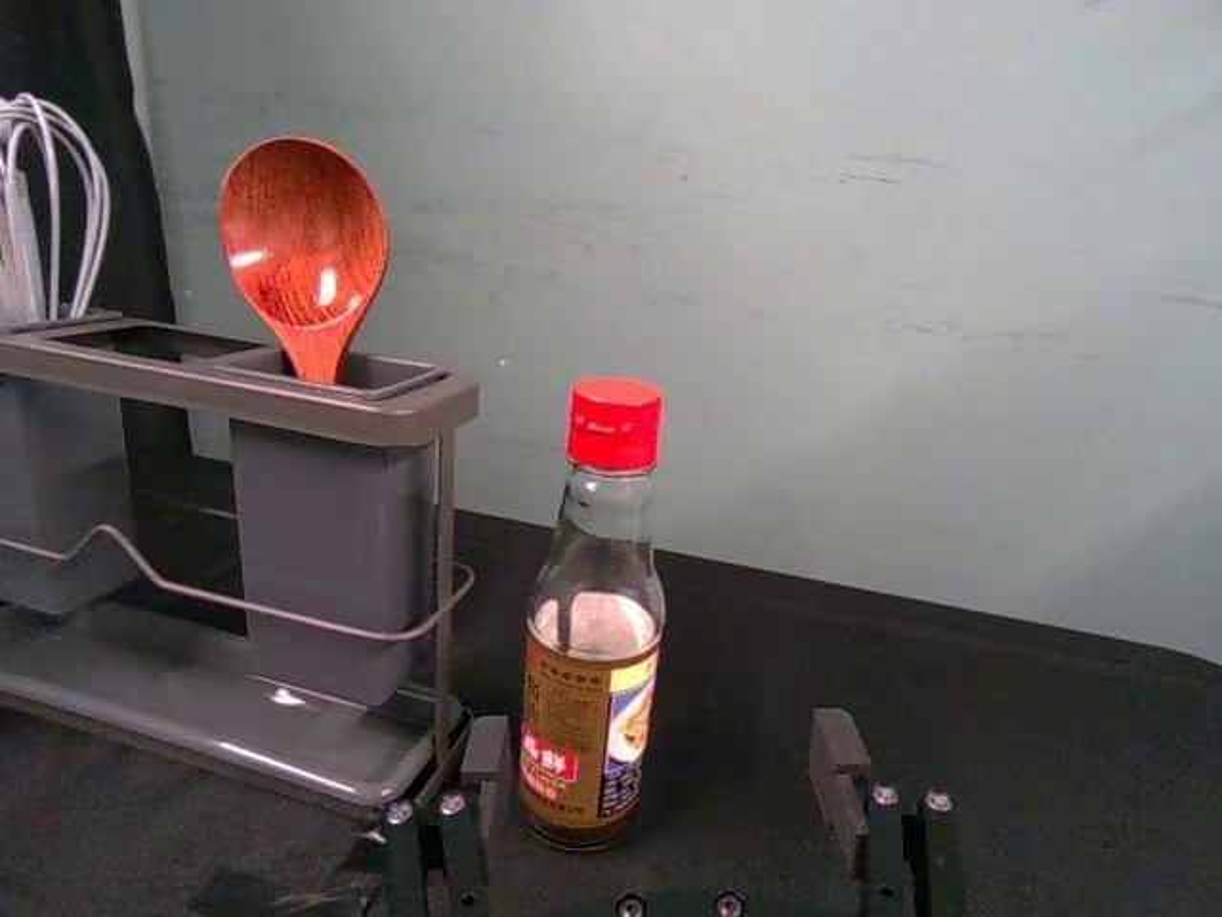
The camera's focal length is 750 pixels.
Checking: how far is the soy sauce bottle from my camera right now in cm?
=> Roughly 24.2 cm
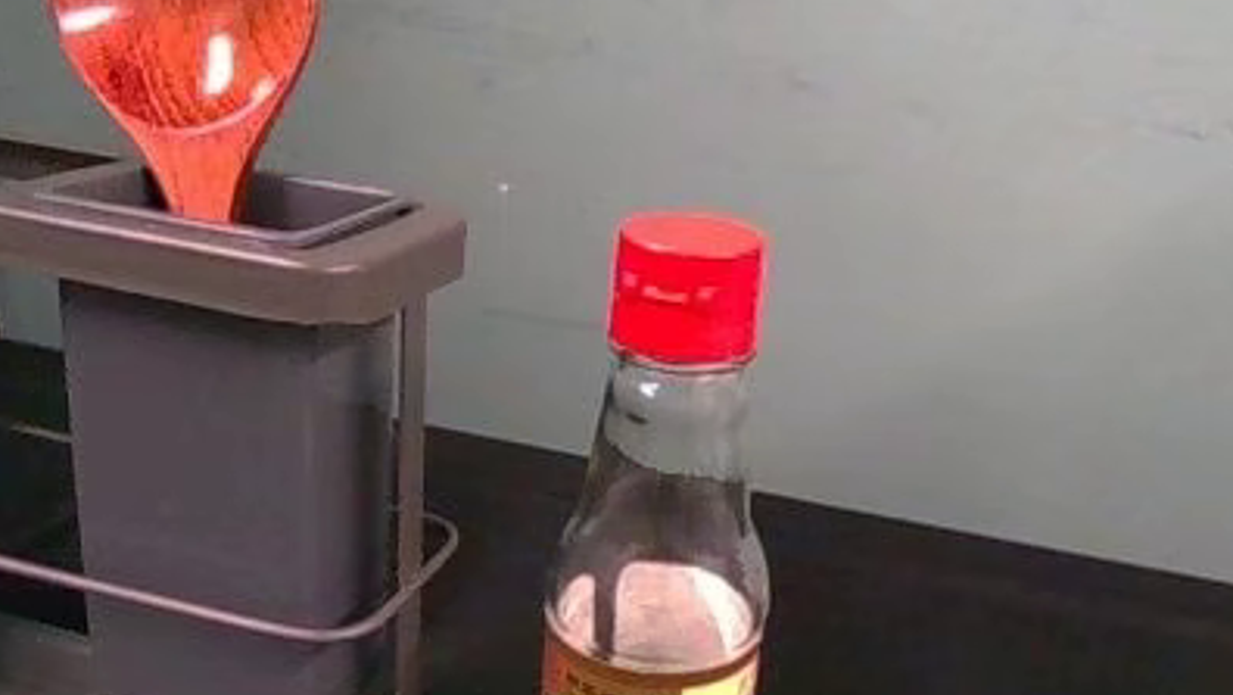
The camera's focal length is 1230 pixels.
Checking: how far is the cap from my camera right now in cm?
=> Roughly 22.7 cm
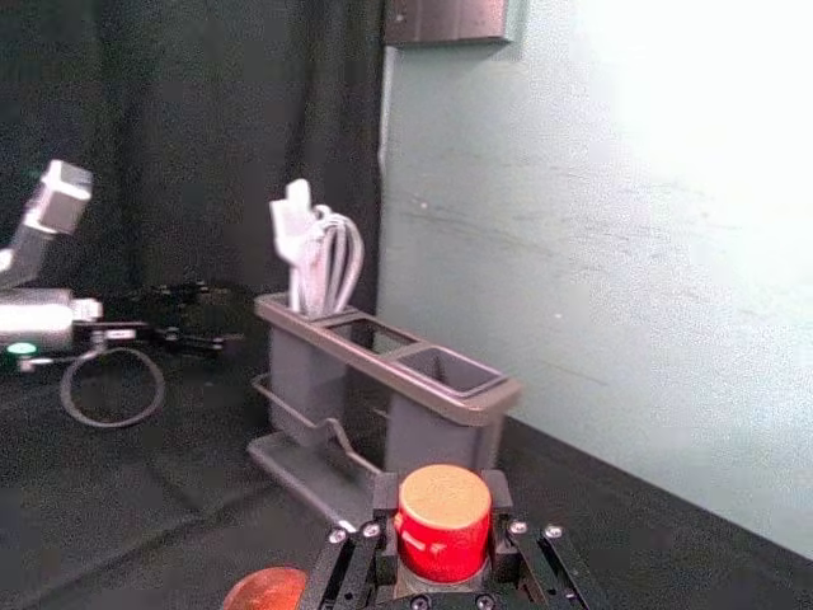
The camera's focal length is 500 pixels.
Checking: how far is the red cap from my camera right now in cm?
=> Roughly 12.4 cm
